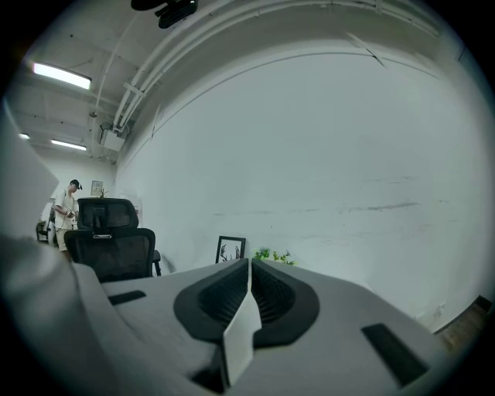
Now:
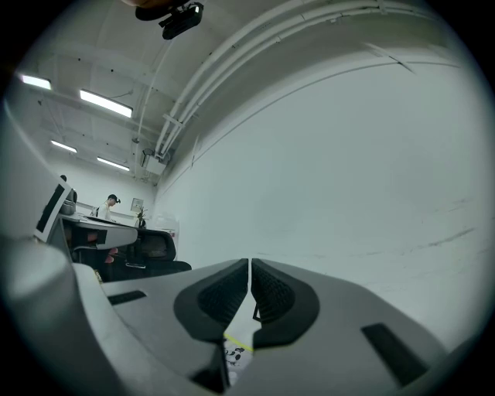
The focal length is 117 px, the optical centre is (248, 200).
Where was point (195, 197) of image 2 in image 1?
[156, 170]
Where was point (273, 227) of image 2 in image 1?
[226, 189]
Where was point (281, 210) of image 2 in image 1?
[233, 174]
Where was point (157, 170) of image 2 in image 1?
[115, 146]
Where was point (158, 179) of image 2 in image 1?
[117, 156]
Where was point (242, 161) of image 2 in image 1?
[201, 130]
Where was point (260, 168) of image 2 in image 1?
[217, 136]
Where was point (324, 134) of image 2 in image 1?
[278, 107]
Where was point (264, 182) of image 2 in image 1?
[220, 150]
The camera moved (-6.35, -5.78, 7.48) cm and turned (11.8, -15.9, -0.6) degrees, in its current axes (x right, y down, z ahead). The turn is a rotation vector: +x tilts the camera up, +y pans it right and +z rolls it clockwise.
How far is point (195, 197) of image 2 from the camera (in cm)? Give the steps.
In image 1: (156, 170)
Lens distortion: too large to triangulate
Estimated depth ≈ 127.3 cm
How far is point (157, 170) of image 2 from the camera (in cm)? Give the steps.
In image 1: (115, 146)
Lens distortion: too large to triangulate
Estimated depth ≈ 317.4 cm
